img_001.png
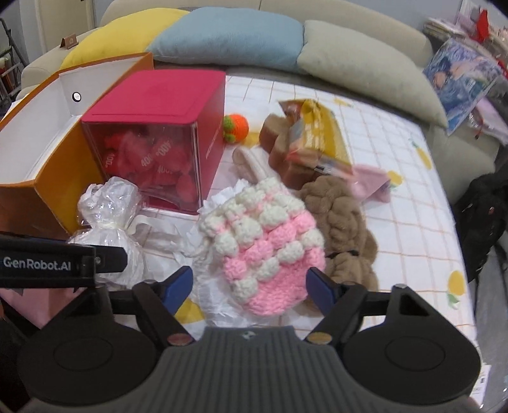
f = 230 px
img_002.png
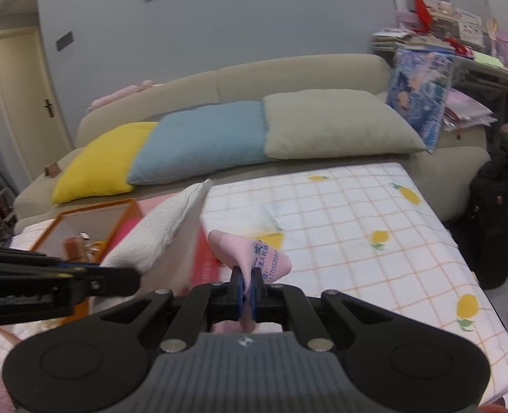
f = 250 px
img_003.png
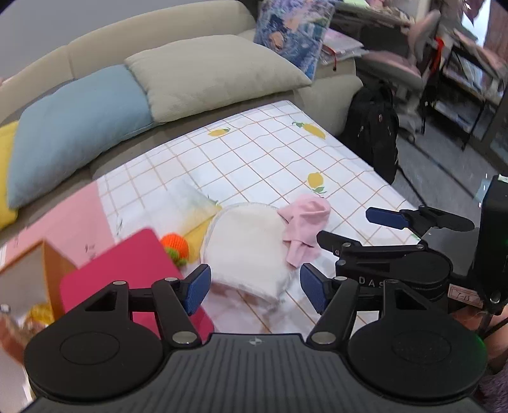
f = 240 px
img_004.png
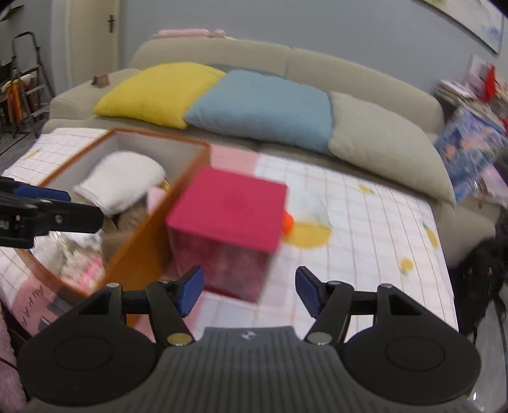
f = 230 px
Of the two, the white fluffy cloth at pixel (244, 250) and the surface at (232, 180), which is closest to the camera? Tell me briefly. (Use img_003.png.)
Should be the white fluffy cloth at pixel (244, 250).
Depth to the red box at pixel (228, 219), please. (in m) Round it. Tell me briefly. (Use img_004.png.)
Somewhere near 0.25 metres.
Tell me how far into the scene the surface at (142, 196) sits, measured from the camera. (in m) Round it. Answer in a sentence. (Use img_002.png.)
It's roughly 0.68 metres from the lens.
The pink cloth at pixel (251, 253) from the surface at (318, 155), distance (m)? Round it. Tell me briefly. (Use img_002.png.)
0.53 metres or so.
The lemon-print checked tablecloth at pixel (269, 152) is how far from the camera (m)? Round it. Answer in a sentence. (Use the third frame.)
It's about 0.45 metres away.
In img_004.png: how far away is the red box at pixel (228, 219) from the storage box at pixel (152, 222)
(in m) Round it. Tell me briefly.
Looks like 0.09 metres.
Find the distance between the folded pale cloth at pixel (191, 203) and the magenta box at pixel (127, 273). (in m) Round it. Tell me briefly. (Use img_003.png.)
Approximately 0.21 metres.
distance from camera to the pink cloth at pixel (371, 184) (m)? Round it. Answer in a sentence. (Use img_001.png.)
It's roughly 0.26 metres from the lens.
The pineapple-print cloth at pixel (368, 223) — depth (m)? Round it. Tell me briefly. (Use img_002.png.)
0.42 metres, roughly.
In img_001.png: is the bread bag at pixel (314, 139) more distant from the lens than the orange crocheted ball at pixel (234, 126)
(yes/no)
no
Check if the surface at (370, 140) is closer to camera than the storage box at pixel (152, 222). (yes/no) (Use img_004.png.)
no
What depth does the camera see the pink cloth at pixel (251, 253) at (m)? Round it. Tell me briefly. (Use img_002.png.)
Looks like 0.14 metres.
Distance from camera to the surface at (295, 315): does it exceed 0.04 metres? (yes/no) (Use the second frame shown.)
yes
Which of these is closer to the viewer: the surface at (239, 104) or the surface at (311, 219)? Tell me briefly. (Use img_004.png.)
Going with the surface at (311, 219).
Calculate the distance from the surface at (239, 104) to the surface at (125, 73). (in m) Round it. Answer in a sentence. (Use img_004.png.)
That's roughly 0.94 metres.
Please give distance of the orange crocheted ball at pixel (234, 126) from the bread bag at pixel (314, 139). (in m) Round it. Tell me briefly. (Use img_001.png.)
Somewhere around 0.12 metres.
